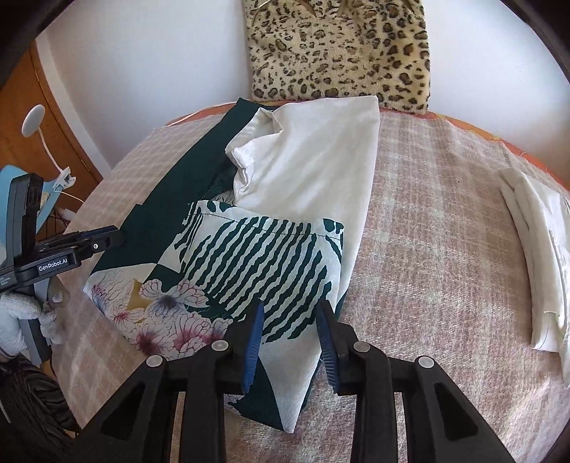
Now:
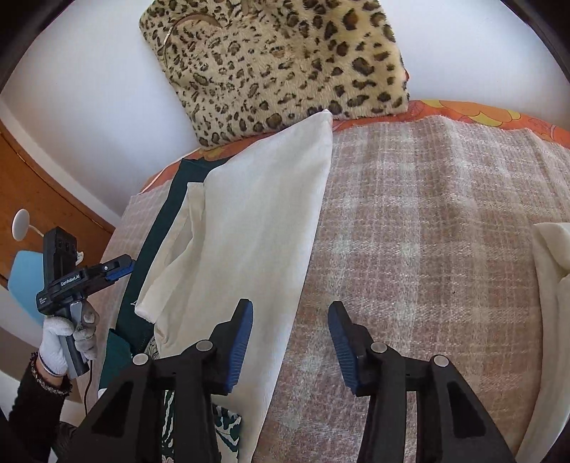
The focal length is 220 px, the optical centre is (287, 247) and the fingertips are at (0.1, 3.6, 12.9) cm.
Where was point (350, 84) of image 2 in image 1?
[393, 86]
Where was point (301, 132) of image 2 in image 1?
[360, 102]
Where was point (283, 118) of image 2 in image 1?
[339, 93]
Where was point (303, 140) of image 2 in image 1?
[361, 107]
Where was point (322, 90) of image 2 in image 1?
[374, 84]
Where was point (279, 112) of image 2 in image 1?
[338, 88]
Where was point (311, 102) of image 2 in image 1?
[363, 89]
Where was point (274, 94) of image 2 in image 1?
[338, 76]
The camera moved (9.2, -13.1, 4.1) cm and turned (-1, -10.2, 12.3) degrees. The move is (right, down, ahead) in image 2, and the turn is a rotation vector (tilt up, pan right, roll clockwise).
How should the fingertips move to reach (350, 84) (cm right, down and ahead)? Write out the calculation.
Match in image 1: (393, 86)
Lens distortion: too large to triangulate
Depth by eye ≈ 18.9 cm
Right of the camera ≈ 7.0 cm
Down from the camera ≈ -18.3 cm
From the fingertips = (right, down, depth) − fingertips = (7.0, -18.3, 18.9) − (0.1, 3.6, 12.9) = (6.9, -21.9, 6.0) cm
Between the fingers? no
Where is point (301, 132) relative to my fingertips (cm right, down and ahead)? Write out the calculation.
Match in image 1: (360, 102)
Lens distortion: too large to triangulate
Depth by eye ≈ 20.6 cm
Right of the camera ≈ 1.5 cm
Down from the camera ≈ -11.9 cm
From the fingertips = (right, down, depth) − fingertips = (1.5, -11.9, 20.6) − (0.1, 3.6, 12.9) = (1.4, -15.5, 7.7) cm
Between the fingers? no
